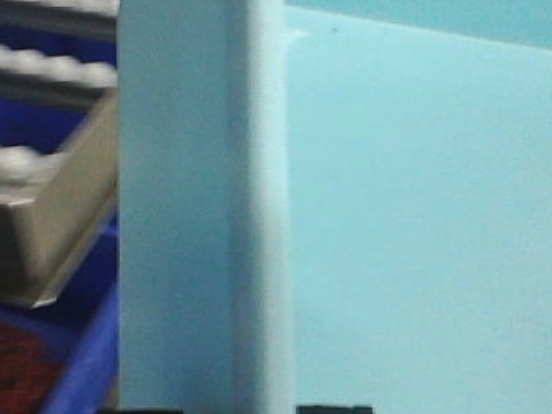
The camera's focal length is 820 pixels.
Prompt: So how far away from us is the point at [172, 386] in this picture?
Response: 14.7 centimeters

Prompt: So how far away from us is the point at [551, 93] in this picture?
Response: 25.2 centimeters

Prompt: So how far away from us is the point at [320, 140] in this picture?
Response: 24.4 centimeters

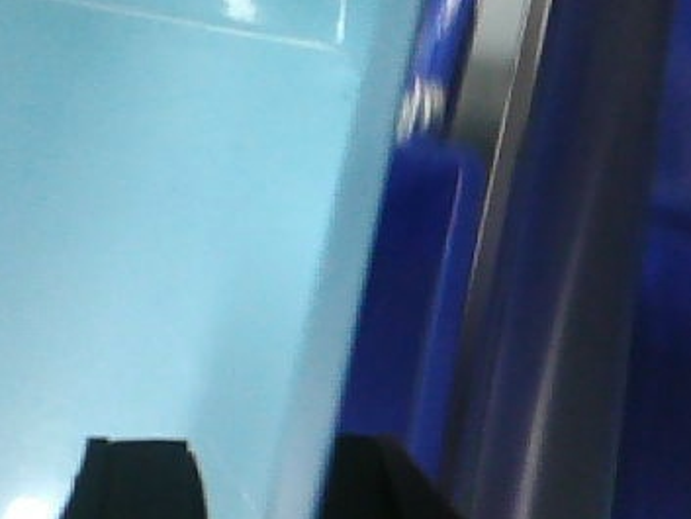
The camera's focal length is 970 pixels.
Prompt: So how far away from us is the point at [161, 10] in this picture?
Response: 21.4 centimeters

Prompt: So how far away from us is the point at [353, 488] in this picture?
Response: 10.5 centimeters

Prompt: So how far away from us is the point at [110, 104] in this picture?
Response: 20.9 centimeters

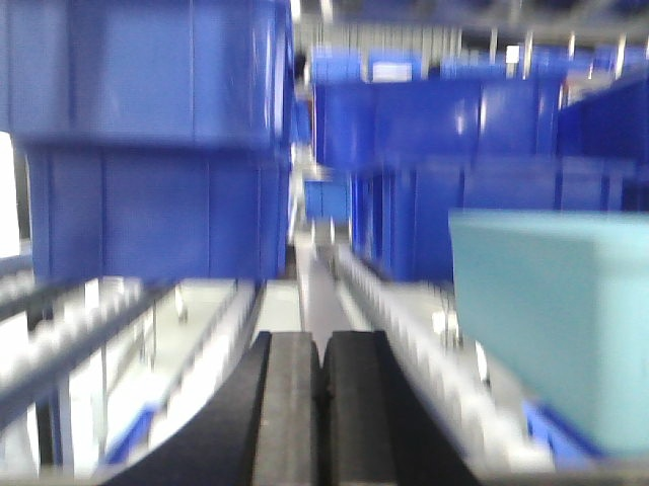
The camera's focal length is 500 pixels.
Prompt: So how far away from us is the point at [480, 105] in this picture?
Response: 81.5 centimeters

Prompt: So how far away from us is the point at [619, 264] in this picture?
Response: 27.0 centimeters

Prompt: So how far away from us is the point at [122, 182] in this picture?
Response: 63.5 centimeters

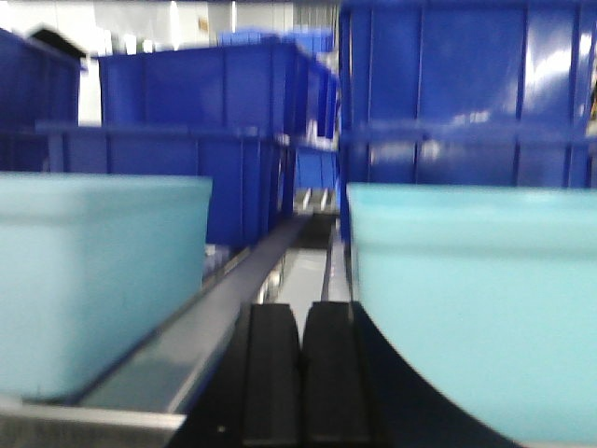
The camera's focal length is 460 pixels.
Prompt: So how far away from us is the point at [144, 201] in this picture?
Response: 32.7 centimeters

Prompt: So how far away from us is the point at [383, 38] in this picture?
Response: 58.9 centimeters

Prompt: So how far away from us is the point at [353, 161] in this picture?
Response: 62.8 centimeters

